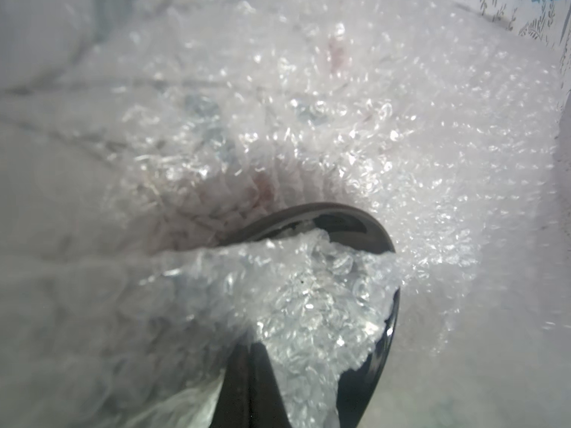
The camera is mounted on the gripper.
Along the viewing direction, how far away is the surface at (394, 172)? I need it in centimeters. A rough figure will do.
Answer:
12 centimeters.
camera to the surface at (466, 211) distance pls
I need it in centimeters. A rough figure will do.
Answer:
18 centimeters.
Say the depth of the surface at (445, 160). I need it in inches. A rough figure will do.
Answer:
6 inches.
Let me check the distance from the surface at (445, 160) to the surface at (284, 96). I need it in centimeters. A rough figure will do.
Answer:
11 centimeters.
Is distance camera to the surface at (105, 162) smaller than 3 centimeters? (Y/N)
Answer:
N.
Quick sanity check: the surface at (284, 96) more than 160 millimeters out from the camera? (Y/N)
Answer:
N.
